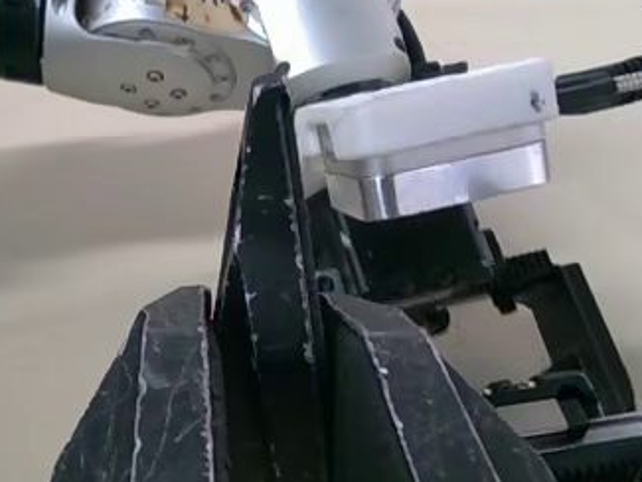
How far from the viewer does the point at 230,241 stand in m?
0.088

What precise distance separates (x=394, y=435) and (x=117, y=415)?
0.079 ft

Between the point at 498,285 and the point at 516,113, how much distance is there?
2.48 inches

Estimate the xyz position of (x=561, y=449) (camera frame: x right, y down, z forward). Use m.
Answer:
(0.047, 0.041, 0.161)

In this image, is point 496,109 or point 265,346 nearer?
point 265,346

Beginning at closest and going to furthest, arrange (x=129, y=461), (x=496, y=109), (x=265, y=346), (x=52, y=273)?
(x=129, y=461), (x=265, y=346), (x=496, y=109), (x=52, y=273)

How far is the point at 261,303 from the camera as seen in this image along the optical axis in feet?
0.273

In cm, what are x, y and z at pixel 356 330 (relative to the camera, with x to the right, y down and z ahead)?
(0.3, 0.9, 8.2)

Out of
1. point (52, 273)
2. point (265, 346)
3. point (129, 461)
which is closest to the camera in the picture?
point (129, 461)

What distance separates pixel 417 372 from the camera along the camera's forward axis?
0.246ft

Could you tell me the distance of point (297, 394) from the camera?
0.083m

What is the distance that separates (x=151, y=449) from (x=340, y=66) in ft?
0.550

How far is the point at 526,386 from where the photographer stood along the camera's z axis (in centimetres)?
17.5

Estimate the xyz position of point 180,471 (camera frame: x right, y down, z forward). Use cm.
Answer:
(-1.1, 1.8, 6.0)

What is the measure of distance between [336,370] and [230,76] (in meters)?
0.190

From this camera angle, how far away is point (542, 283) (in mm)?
212

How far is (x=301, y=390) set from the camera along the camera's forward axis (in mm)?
83

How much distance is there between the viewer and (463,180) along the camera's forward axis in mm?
169

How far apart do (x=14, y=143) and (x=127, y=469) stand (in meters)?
0.293

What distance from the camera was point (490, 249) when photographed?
8.66 inches

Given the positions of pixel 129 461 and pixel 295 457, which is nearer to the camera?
pixel 129 461
